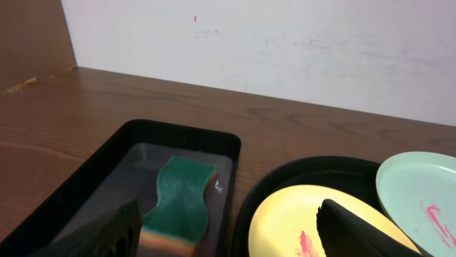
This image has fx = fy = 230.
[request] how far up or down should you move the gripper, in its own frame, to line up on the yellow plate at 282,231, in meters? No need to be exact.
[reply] In the gripper frame, the vertical correction needed to align with the yellow plate at 282,231 is 0.15 m down.
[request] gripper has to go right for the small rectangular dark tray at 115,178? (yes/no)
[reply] no
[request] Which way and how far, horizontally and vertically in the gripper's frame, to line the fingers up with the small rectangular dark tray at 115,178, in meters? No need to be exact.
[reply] The alignment correction needed for the small rectangular dark tray at 115,178 in the end effector's frame is 0.16 m to the left and 0.13 m down.
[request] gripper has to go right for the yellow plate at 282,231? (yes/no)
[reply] yes
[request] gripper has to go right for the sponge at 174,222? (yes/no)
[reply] no
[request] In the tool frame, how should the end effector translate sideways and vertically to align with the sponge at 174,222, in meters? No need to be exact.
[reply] To center the sponge at 174,222 on the tool axis, the gripper moves 0.06 m to the left and 0.12 m down.
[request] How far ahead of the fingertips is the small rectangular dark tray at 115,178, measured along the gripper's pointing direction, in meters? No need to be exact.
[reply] Along where the gripper points, the separation between its tips and the small rectangular dark tray at 115,178 is 0.19 m.
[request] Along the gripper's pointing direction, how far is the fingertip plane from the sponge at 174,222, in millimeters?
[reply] To be level with the sponge at 174,222, the gripper must still advance 101 mm.
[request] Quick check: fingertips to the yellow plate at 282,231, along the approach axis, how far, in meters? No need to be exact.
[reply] Moving straight along its axis, the tool tip reaches the level of the yellow plate at 282,231 after 0.12 m.
